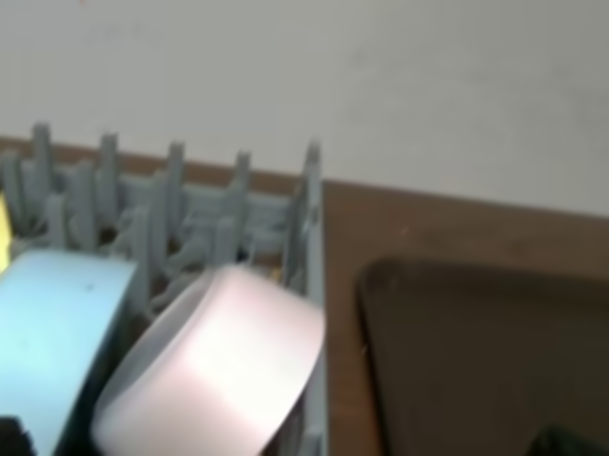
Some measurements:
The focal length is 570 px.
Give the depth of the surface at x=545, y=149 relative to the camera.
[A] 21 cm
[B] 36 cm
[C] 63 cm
C
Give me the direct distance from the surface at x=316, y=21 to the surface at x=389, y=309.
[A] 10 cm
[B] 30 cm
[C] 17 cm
B
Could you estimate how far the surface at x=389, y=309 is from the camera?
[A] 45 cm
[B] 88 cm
A
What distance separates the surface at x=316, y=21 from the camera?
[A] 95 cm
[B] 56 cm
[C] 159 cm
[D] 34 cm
B
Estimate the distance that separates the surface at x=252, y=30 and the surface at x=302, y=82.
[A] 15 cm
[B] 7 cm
B
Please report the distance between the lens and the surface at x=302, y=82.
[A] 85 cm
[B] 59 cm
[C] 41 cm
B
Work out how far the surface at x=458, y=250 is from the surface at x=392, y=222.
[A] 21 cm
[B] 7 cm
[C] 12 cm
B
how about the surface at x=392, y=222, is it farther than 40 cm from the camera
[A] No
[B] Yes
B
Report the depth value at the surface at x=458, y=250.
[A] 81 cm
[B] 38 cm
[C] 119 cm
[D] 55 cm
D
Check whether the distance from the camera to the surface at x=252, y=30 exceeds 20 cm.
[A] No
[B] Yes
B
